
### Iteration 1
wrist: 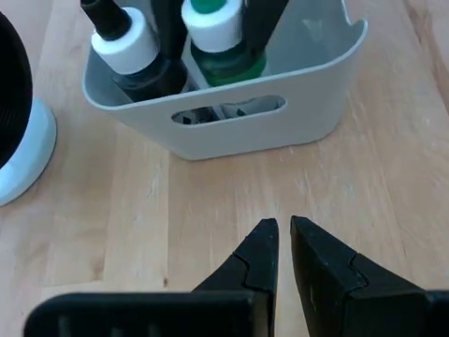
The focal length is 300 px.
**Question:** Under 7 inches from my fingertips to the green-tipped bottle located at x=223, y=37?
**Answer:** Yes.


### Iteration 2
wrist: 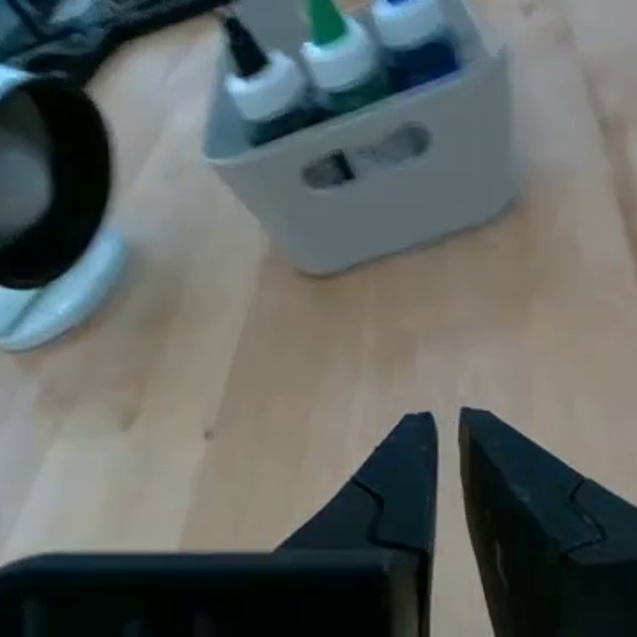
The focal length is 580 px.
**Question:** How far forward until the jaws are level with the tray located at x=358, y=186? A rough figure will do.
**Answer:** 6 inches.


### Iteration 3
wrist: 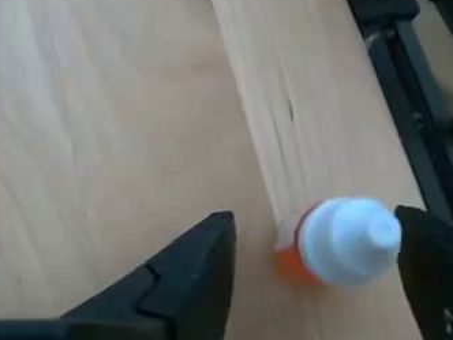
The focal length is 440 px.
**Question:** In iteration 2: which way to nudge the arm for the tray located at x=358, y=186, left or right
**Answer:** Left.

